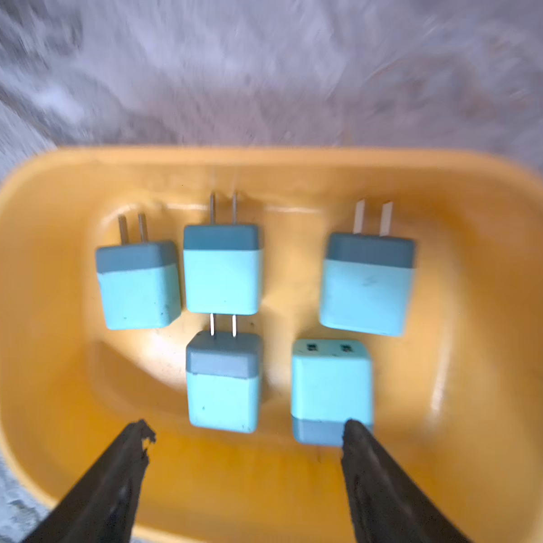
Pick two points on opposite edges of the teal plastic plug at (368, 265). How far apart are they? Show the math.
True size ≈ 3.9 cm
Edge pixels: (324, 260), (414, 272)
Size in the image = √((414 - 324)² + (272 - 260)²) = 91 px
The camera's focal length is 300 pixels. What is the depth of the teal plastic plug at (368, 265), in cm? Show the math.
Distance from the camera = focal length × true size / size in the image = 300 × 3.9 / 91 = 12.9 cm
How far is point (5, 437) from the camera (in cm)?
14.4
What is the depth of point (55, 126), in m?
0.191
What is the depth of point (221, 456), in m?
0.177
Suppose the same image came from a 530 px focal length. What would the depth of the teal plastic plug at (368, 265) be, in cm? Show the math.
Distance from the camera = focal length × true size / size in the image = 530 × 3.9 / 91 = 22.7 cm
